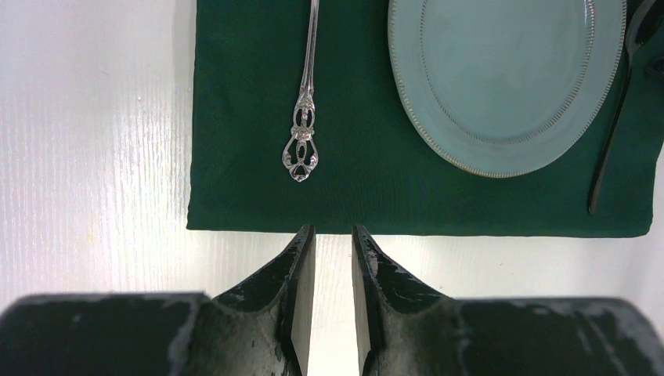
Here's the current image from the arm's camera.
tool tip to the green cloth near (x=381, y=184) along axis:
90 mm
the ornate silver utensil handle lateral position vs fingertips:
21 mm to the left
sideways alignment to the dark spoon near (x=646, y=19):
281 mm to the right
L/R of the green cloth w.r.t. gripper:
right
